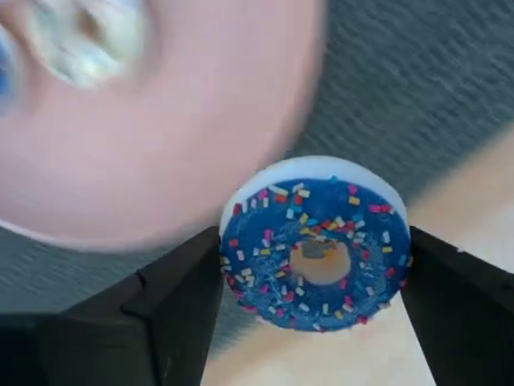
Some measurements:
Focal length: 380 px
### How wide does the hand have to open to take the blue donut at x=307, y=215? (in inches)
The blue donut at x=307, y=215: about 1.8 inches.

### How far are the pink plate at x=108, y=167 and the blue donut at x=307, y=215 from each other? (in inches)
Best guess: 5.0 inches.

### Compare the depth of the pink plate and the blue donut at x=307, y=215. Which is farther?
The pink plate is the more distant one.

